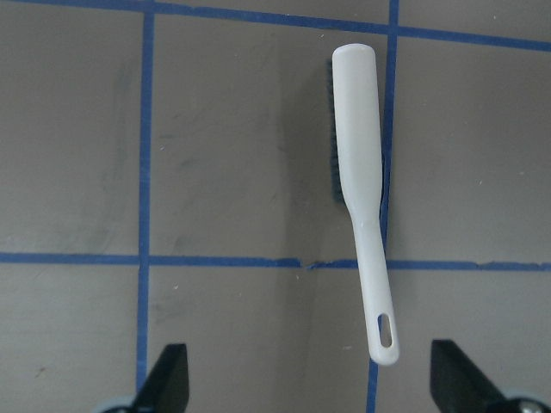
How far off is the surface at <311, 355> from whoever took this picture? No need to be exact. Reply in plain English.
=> In camera coordinates, the surface at <311, 355> has a depth of 41 centimeters.
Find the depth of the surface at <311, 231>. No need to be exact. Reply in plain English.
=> From where the picture was taken, the surface at <311, 231> is about 40 centimeters away.
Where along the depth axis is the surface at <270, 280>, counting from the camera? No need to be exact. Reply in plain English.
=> The surface at <270, 280> has a depth from the camera of 40 centimeters.
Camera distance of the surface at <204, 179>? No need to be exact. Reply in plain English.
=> The estimated depth of the surface at <204, 179> from the camera is 39 centimeters.
